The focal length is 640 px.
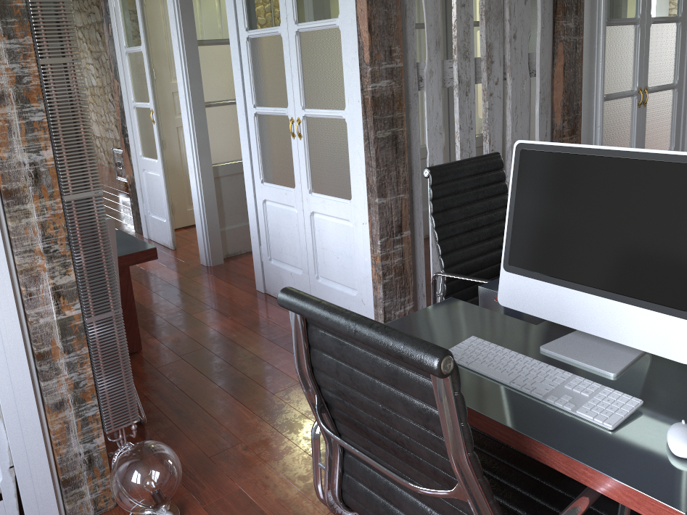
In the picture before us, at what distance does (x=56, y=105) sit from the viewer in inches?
72.9

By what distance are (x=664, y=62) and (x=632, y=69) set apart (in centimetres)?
37

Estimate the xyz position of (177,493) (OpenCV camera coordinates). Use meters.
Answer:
(-0.58, 0.82, 2.31)

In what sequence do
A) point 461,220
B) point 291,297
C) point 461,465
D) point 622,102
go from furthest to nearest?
point 622,102
point 461,220
point 291,297
point 461,465

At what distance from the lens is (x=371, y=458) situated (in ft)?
3.82

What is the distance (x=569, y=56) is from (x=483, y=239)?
1.33 metres

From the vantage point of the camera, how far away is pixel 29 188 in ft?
6.15

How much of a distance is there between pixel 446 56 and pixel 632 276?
3846mm

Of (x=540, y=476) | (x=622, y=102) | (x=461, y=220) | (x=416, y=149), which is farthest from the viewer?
(x=622, y=102)

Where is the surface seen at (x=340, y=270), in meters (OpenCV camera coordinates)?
(-0.02, 0.07, 3.44)

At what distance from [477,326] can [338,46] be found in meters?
1.81

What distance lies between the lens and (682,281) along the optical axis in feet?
4.19

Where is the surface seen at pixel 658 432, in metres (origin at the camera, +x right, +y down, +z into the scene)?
(0.58, 0.32, 1.20)

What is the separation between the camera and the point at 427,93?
2711 millimetres

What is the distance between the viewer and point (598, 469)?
3.67ft

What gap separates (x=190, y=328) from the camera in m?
3.70

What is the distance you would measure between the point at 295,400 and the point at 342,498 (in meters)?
1.39

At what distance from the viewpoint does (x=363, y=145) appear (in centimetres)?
300

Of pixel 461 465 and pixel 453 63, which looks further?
pixel 453 63

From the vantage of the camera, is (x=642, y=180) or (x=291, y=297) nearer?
(x=291, y=297)

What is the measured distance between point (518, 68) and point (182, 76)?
2365mm

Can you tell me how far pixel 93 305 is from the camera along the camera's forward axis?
6.69ft
